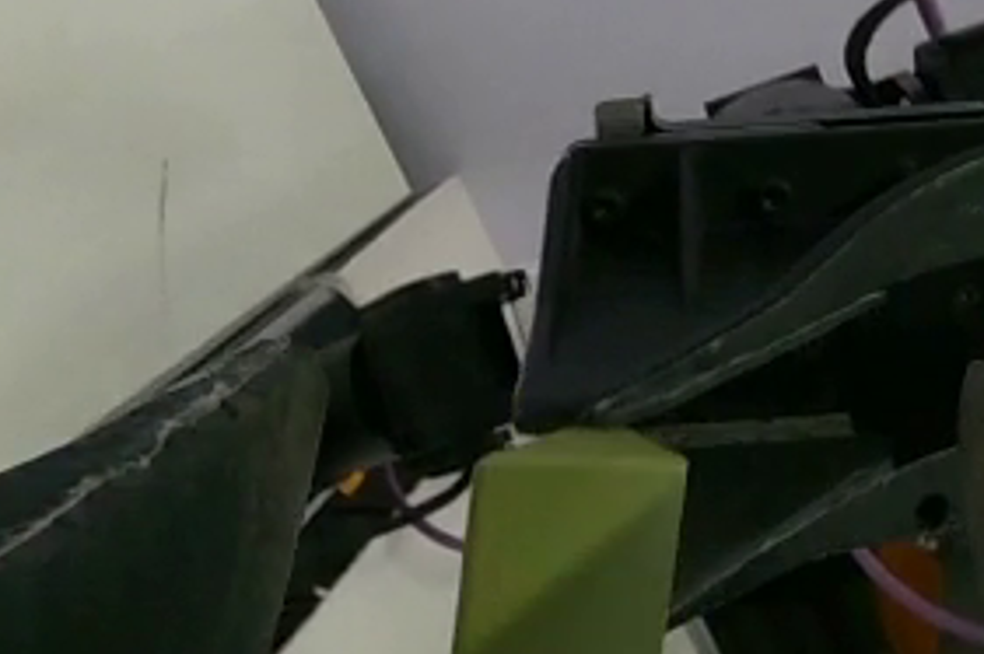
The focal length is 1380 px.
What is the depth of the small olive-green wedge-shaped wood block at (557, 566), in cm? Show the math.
Real size ≈ 2.6 cm
Endpoints: (463, 555), (668, 580)
Size in the image = sqrt((668 - 463)^2 + (580 - 555)^2) = 207 px
Distance from the camera = focal length * real size / size in the image = 1380 * 2.6 / 207 = 17.3 cm
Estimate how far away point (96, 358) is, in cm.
58.8
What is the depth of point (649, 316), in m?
0.227
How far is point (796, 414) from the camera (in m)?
0.227
